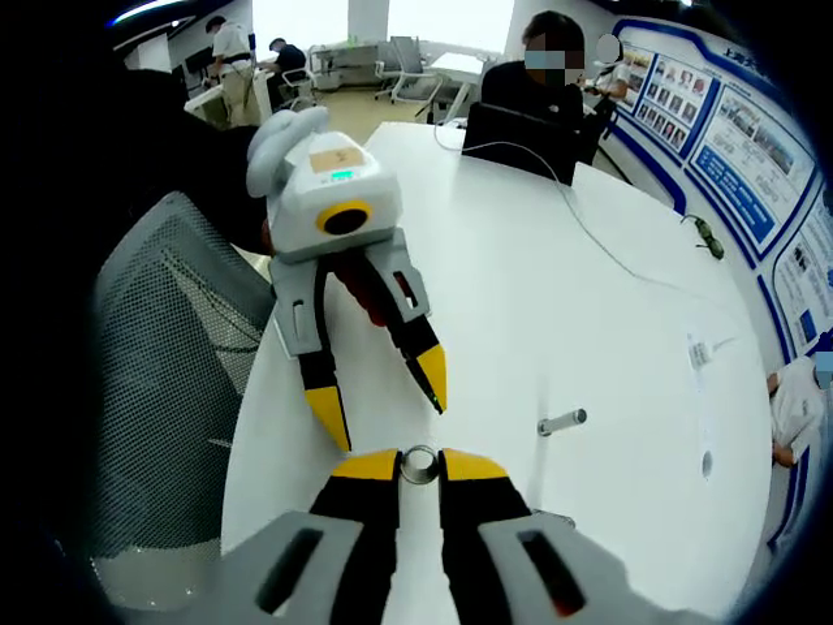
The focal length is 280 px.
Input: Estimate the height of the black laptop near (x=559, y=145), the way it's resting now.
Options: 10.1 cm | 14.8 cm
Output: 10.1 cm
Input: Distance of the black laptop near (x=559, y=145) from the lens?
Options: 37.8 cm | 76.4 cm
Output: 37.8 cm
